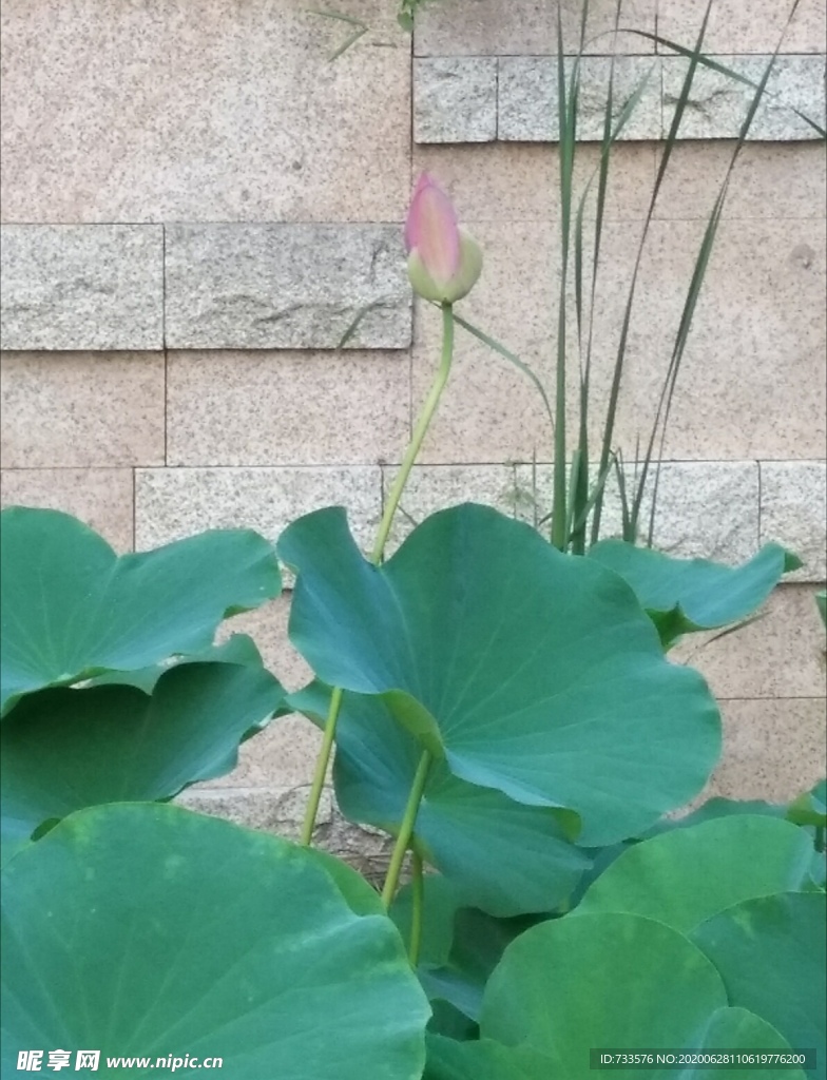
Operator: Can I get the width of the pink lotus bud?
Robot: Roughly 0.2 ft
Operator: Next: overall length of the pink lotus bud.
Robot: Roughly 0.4 ft
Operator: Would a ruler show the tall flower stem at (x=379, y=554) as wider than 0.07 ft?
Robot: No
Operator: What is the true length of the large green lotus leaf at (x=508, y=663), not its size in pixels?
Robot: Roughly 1.6 ft
